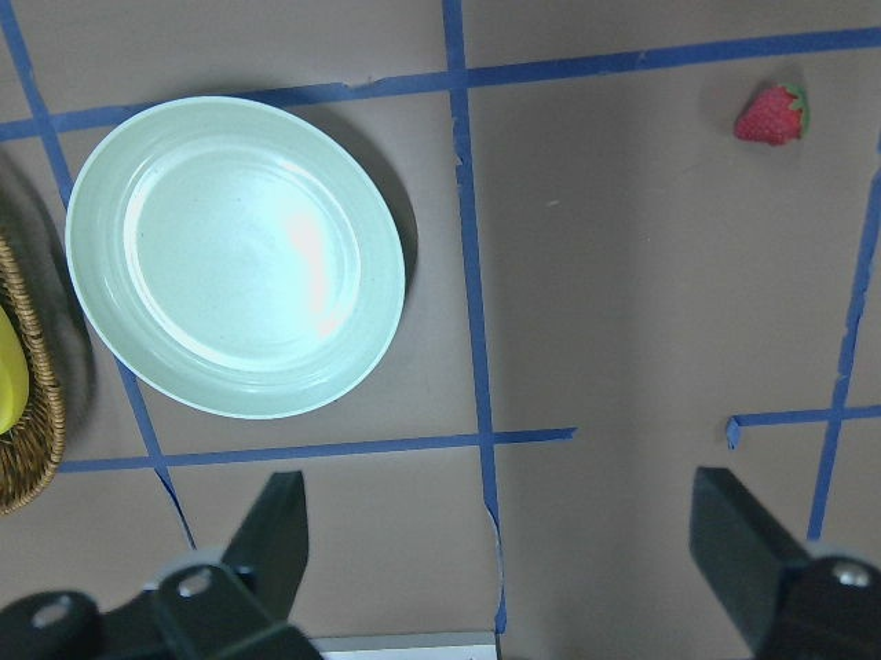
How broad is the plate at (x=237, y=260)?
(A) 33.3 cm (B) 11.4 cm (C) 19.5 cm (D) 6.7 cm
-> (C)
